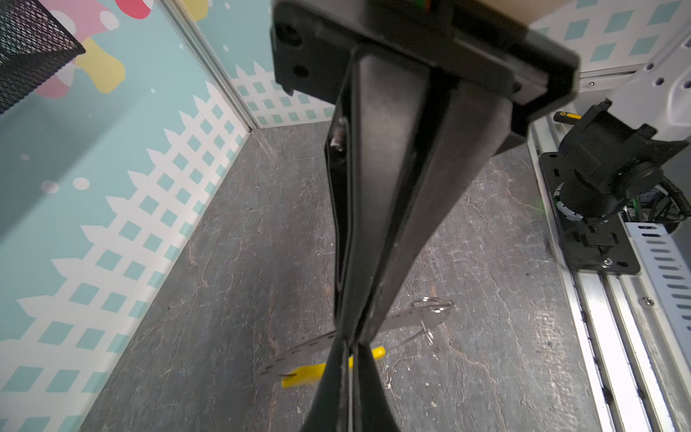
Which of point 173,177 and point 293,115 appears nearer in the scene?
point 173,177

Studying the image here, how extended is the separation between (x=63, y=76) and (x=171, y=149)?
189 mm

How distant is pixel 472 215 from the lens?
1.324ft

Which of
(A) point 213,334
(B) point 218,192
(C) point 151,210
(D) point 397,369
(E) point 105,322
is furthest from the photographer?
(B) point 218,192

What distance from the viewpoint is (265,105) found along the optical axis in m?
0.73

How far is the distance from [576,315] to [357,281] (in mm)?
371

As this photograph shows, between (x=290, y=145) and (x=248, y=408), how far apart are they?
52.7 cm

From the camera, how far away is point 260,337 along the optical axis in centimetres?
39.0

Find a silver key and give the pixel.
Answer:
(299, 355)

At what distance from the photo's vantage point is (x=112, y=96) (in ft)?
1.52

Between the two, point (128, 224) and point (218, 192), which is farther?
point (218, 192)

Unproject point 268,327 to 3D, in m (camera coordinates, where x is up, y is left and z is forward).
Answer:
(-0.182, 0.134, 0.396)

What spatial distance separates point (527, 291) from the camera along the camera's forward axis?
0.33 m

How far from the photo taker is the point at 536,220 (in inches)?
14.63

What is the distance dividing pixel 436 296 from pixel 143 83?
69.2cm

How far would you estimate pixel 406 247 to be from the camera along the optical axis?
0.07 metres

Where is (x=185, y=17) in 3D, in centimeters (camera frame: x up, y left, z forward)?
(41.4, 38.2, 55.9)

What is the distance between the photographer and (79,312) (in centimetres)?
42.4
